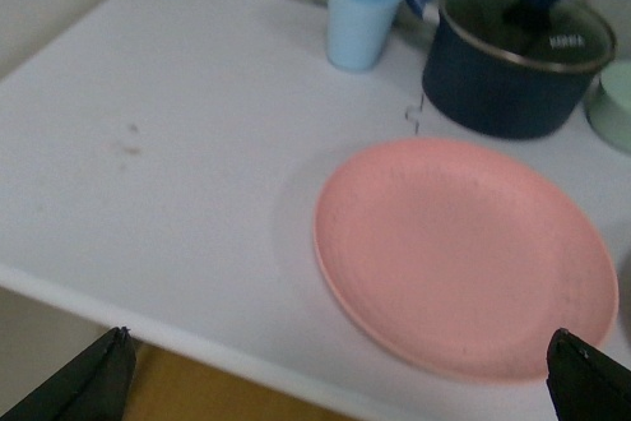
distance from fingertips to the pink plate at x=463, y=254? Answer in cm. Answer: About 33.5 centimetres
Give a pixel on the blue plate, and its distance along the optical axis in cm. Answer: Not found
